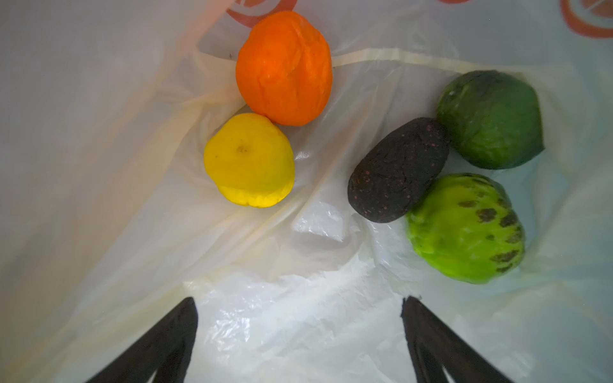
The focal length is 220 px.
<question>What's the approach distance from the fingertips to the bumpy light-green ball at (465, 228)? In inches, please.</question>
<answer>2.2 inches</answer>
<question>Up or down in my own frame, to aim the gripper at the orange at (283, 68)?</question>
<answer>Up</answer>
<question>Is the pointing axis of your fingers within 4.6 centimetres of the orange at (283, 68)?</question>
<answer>Nope</answer>
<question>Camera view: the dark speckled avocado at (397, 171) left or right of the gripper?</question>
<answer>Right</answer>
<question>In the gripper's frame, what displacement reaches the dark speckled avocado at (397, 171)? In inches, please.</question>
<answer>3.0 inches to the right, then 0.9 inches up, then 3.4 inches forward</answer>
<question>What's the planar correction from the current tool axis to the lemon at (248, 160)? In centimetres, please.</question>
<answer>3.4 centimetres to the left, then 3.4 centimetres up</answer>
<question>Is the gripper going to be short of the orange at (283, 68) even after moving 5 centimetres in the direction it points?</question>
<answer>Yep</answer>
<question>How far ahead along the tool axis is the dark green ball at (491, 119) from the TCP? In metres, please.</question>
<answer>0.091 metres</answer>
